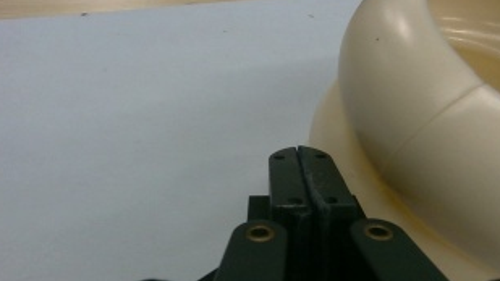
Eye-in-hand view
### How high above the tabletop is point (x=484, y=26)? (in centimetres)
Approx. 5.2 cm.

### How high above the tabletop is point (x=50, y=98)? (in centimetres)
Approx. 0.0 cm.

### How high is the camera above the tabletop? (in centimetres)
Approx. 13.7 cm.

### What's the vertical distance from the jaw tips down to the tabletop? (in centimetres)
Approx. 4.4 cm.

